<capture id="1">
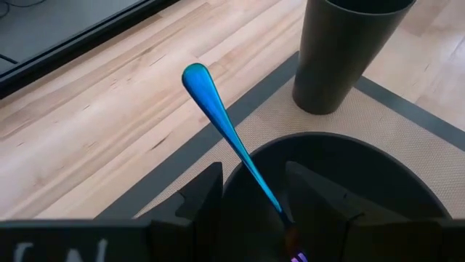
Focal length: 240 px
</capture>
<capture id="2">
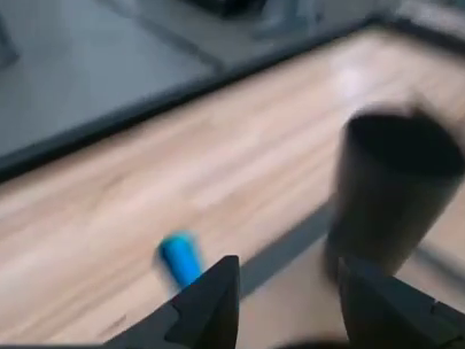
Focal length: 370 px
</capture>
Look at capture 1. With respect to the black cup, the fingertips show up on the left side of the frame.
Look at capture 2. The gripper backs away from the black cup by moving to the left.
